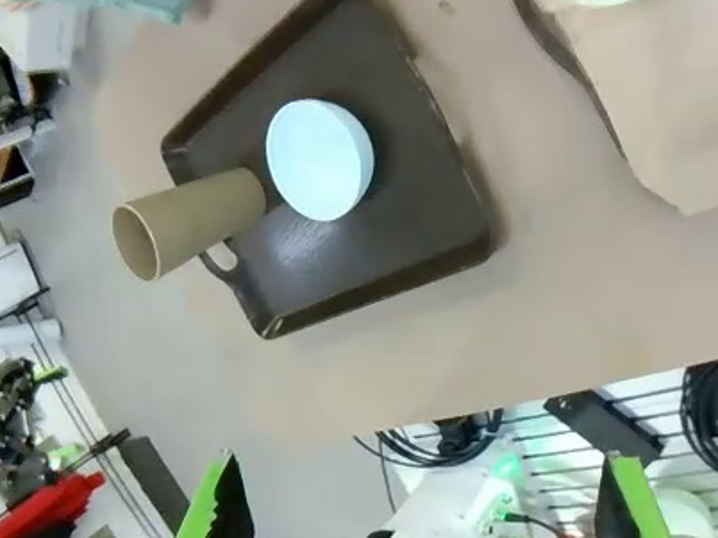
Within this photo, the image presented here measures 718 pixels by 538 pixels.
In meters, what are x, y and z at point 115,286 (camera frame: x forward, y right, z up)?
(3.072, -1.210, -0.079)

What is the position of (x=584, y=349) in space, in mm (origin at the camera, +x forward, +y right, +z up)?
(552, 201, -71)

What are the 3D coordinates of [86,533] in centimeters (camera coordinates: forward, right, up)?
(364.4, -175.8, -164.0)

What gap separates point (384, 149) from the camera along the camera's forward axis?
60.1 cm

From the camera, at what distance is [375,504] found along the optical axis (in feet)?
7.976

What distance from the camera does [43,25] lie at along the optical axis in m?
2.214

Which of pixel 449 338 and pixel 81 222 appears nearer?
pixel 449 338

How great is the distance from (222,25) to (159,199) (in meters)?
0.205

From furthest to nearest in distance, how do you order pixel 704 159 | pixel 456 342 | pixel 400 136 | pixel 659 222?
1. pixel 456 342
2. pixel 400 136
3. pixel 659 222
4. pixel 704 159

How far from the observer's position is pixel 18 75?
2.626 m

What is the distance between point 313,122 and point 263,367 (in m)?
0.417

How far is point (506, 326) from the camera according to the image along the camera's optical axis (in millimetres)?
600

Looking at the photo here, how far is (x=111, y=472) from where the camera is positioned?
153.49 inches

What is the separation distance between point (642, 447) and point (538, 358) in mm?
241

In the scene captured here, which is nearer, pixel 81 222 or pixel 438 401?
pixel 438 401

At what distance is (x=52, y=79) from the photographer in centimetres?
270.8

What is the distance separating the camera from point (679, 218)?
1.488 feet

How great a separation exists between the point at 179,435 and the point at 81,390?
3.588 feet

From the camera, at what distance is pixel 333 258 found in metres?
0.703

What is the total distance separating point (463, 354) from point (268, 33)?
0.372 metres

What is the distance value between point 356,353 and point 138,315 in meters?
2.512

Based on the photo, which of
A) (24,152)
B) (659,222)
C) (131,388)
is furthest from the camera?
(131,388)

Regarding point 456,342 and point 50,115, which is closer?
point 456,342
